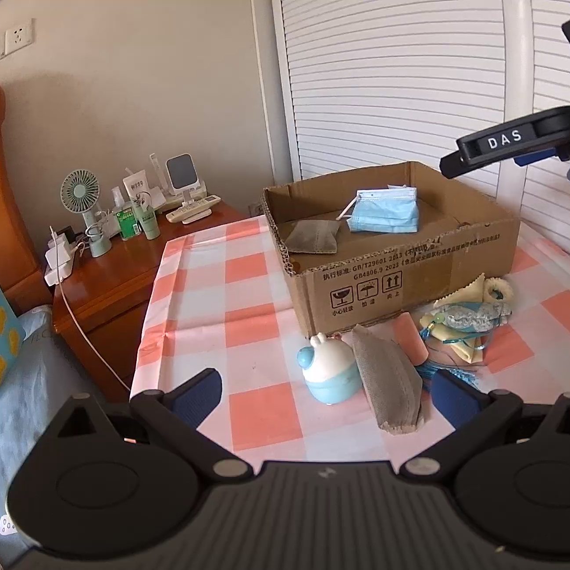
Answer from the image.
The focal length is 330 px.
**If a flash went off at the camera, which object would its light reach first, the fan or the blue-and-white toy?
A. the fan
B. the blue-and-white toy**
B.

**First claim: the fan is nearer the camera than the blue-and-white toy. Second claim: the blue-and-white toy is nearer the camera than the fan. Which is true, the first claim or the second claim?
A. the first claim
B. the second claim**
B.

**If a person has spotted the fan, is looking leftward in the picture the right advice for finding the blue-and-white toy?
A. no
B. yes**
A.

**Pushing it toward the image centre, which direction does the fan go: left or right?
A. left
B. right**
B.

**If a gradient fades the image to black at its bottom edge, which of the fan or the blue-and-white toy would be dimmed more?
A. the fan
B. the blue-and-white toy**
B.

